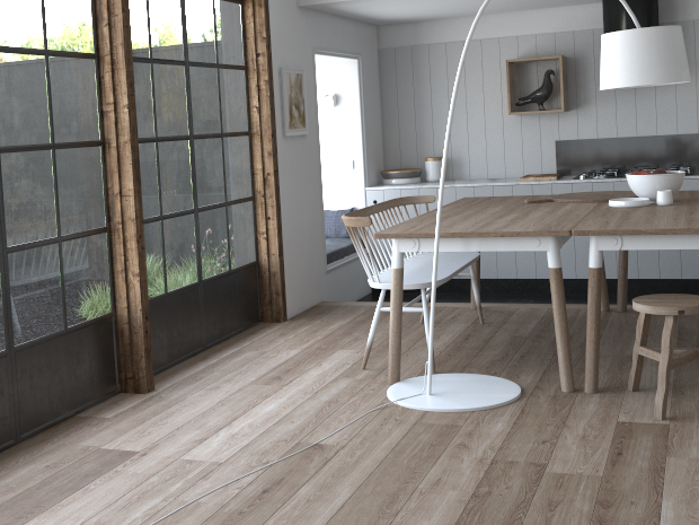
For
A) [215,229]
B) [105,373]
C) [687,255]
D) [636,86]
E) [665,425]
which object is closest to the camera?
[665,425]

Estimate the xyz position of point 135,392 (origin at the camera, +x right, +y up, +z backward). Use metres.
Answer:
(-1.08, -0.66, -5.06)

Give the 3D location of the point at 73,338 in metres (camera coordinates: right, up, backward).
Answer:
(-1.30, -0.36, -4.68)

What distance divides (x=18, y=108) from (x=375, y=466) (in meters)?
2.16

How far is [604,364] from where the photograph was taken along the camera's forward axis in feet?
17.1

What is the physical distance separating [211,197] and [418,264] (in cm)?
132

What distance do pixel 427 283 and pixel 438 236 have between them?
55 centimetres

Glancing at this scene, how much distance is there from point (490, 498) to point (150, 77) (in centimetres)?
302

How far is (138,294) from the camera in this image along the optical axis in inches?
196

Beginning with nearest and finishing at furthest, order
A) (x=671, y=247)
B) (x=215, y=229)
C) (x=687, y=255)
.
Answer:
(x=671, y=247) → (x=215, y=229) → (x=687, y=255)

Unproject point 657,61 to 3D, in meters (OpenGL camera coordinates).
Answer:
(1.54, 1.01, -5.05)

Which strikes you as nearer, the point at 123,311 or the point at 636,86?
the point at 123,311

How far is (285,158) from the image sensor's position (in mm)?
6765

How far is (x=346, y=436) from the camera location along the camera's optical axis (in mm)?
4217

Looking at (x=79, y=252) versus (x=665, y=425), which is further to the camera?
(x=79, y=252)

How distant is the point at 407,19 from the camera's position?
27.7 feet

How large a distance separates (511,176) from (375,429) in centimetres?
469

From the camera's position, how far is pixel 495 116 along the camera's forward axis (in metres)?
8.53

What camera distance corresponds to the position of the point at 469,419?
4.37 metres

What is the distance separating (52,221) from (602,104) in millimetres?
5192

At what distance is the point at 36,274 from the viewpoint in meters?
4.41

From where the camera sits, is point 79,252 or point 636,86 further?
point 636,86

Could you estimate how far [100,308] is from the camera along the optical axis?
490 centimetres
